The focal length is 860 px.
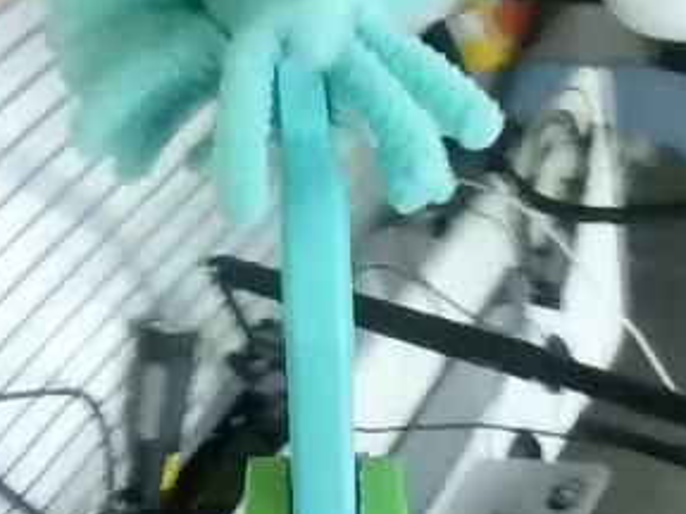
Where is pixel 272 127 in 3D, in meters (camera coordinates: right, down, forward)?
(-0.010, -0.018, 0.120)

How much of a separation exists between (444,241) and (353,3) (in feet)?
2.82

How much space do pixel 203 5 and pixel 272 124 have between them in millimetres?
19

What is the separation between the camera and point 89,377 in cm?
72.0

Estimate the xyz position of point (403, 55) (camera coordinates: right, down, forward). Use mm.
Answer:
(9, -30, 125)

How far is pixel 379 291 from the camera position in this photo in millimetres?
929

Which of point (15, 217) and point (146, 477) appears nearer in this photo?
point (15, 217)

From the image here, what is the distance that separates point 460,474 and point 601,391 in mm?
627

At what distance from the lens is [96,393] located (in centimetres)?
72.8

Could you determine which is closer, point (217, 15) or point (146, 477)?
point (217, 15)

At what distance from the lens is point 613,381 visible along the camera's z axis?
479 millimetres

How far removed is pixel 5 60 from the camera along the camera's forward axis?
592 mm

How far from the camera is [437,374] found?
98.1 cm

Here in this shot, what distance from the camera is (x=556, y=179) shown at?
3.596ft

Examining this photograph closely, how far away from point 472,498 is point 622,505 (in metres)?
1.80

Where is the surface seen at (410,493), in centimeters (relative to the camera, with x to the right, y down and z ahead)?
(8.1, 27.8, 99.1)

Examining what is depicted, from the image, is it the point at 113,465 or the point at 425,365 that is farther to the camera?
the point at 425,365

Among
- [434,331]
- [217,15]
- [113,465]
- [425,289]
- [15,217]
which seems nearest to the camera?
[217,15]

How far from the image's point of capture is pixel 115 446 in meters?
0.76

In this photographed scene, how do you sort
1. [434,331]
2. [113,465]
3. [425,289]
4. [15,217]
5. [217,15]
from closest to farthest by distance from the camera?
[217,15]
[434,331]
[15,217]
[113,465]
[425,289]

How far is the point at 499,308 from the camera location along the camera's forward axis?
1.04m

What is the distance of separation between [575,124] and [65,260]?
27.28 inches

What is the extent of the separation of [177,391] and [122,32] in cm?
67.3
